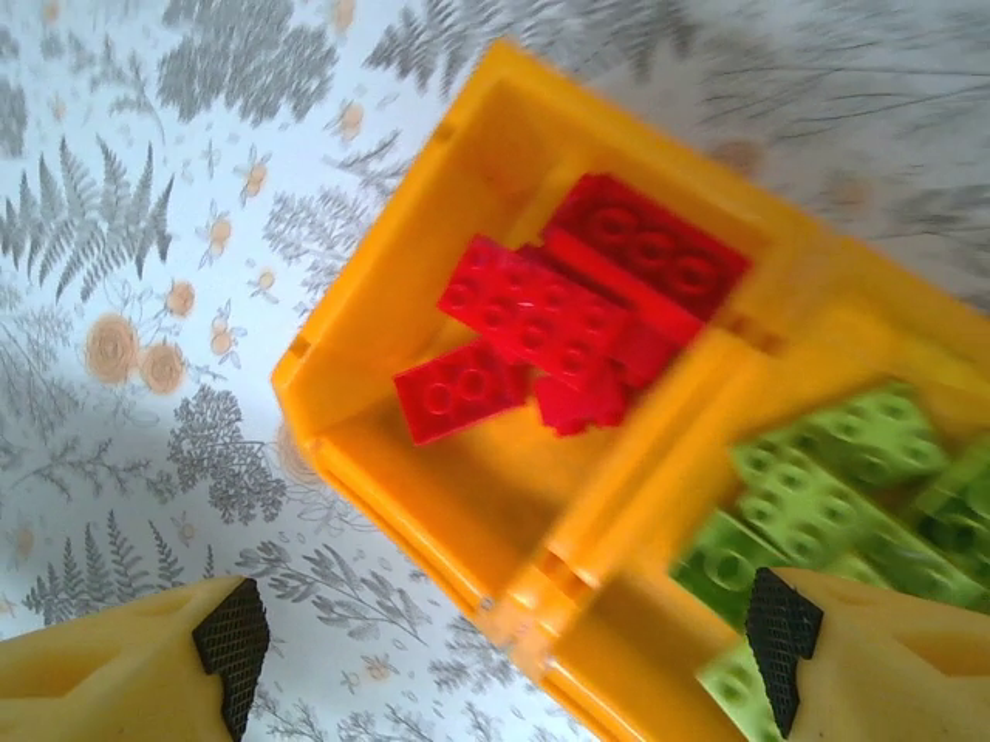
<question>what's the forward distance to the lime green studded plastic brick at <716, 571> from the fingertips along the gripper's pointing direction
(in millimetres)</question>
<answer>93 millimeters</answer>
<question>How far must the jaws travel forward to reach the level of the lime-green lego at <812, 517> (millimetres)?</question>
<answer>90 millimeters</answer>
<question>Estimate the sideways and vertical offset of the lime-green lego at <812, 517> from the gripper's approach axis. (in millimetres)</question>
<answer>right: 104 millimeters, then down: 57 millimeters</answer>
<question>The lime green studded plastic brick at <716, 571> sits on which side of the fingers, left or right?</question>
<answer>right</answer>
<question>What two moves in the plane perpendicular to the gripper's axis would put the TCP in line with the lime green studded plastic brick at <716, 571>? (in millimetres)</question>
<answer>right: 77 millimeters, then down: 83 millimeters</answer>
